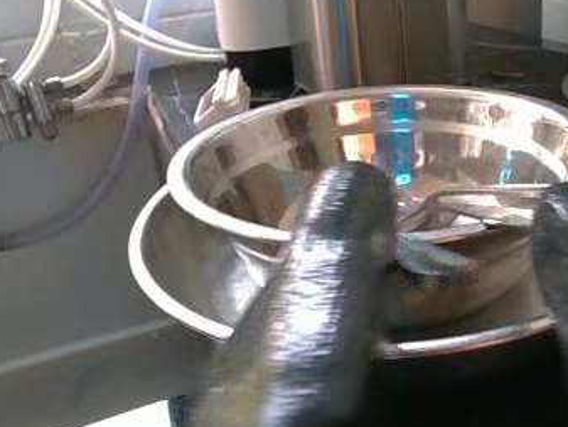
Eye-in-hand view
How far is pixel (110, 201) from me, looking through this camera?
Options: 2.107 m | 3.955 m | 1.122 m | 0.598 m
0.598 m
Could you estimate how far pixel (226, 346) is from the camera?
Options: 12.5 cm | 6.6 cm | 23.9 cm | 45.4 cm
6.6 cm
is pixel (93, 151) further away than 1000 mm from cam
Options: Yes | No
No
